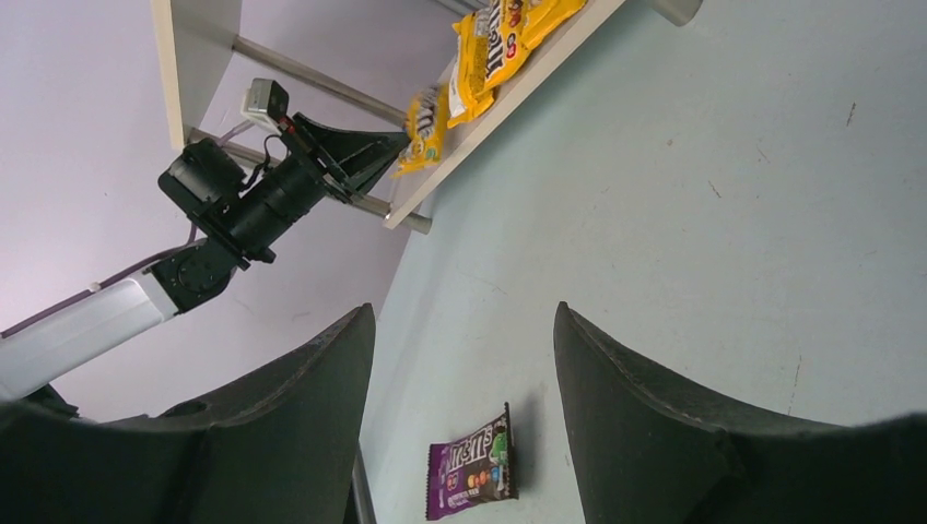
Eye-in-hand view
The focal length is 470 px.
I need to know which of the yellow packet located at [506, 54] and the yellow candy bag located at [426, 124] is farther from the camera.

The yellow candy bag is further.

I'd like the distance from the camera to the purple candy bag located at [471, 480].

Roughly 13.8in from the viewpoint.

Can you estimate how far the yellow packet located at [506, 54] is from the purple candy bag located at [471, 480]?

~13.0in

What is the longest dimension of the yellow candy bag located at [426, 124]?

Around 3.8in long.

